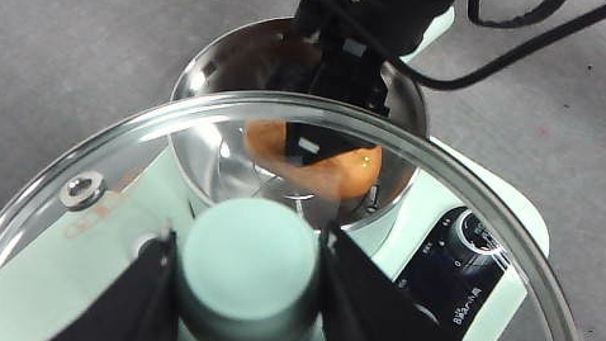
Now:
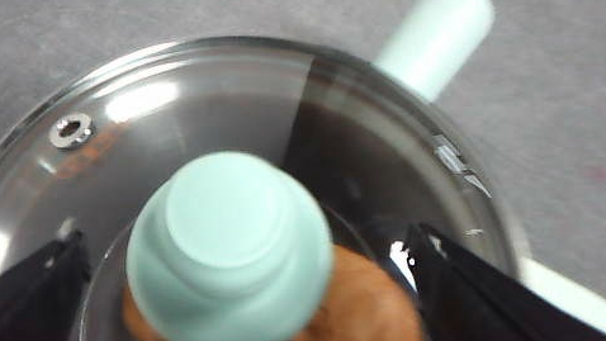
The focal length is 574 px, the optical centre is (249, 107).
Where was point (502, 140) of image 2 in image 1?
[478, 104]
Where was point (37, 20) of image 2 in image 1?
[181, 4]
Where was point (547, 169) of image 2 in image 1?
[504, 124]
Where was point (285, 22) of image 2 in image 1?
hidden
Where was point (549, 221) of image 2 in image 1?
[499, 154]
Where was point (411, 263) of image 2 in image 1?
on the gripper
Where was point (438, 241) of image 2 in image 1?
on the gripper
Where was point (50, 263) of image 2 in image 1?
on the gripper
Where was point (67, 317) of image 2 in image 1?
on the gripper
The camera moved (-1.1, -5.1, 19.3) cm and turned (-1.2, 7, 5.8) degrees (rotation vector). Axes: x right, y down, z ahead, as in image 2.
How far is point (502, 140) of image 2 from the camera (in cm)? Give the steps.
Match in image 1: (478, 104)
Lens distortion: small
Corrected for the turn = (478, 104) rotated by (1.2, -7, -5.8) degrees = (398, 74)
Shift in x = 398 - 502 = -104 px
Pixels from centre = 398 - 249 = 149 px
Depth = (focal length × move right - pixels from centre × move ahead) / shift = (574 × (-1.1) - 149 × 19.3) / (-104) = (-631.4 - 2875.7) / (-104) = -3507.1 / (-104) = 33.7 cm
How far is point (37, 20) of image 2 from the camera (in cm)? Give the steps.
Match in image 1: (181, 4)
Lens distortion: small
Corrected for the turn = (181, 4) rotated by (1.2, -7, -5.8) degrees = (97, 0)
Shift in x = 97 - 37 = 60 px
Pixels from centre = 97 - 249 = -152 px
Depth = (focal length × move right - pixels from centre × move ahead) / shift = (574 × (-1.1) - (-152) × 19.3) / 60 = (-631.4 - (-2933.6)) / 60 = 2302.2 / 60 = 38.4 cm
